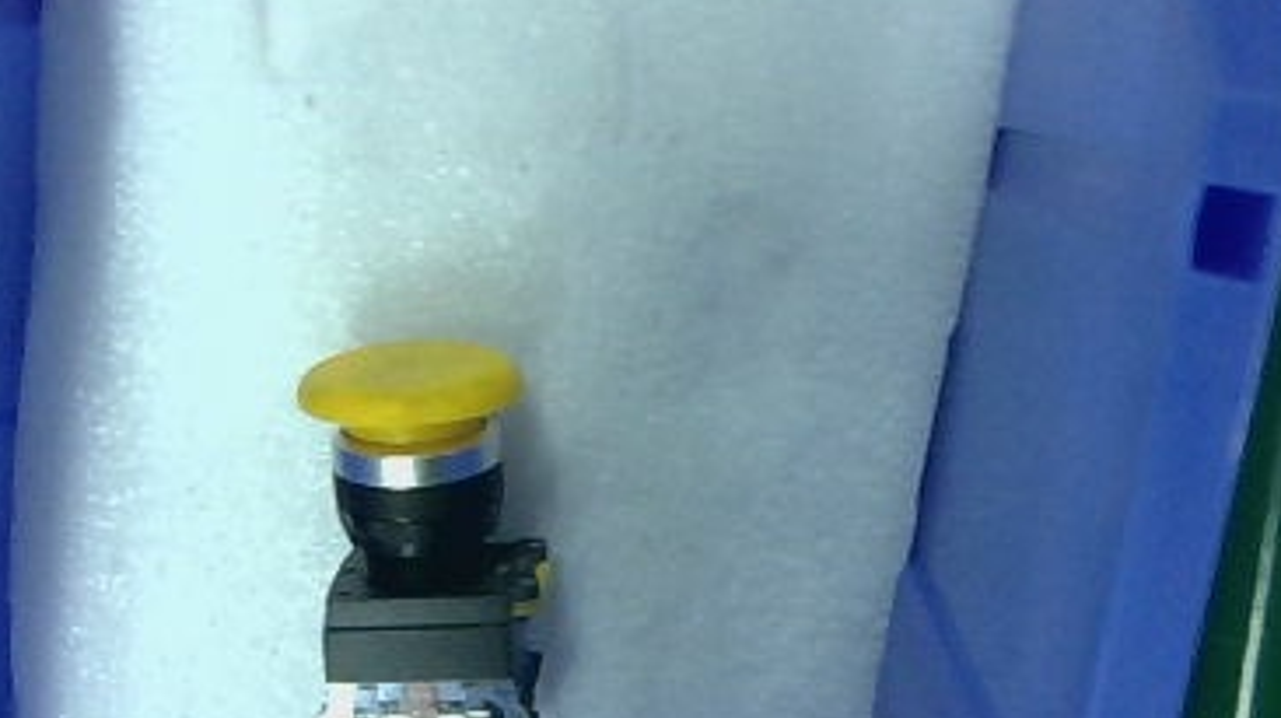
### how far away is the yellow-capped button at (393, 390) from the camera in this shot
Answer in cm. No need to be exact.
27 centimetres

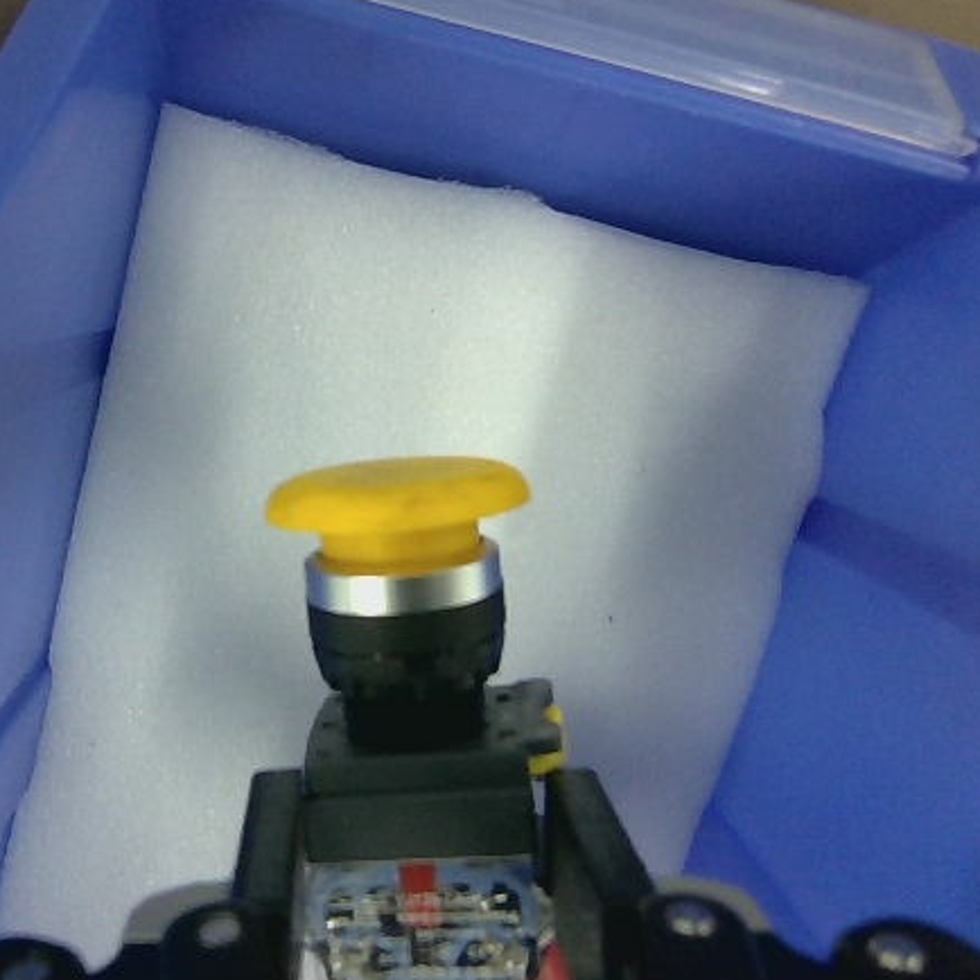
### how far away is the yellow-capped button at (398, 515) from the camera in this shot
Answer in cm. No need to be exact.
15 centimetres

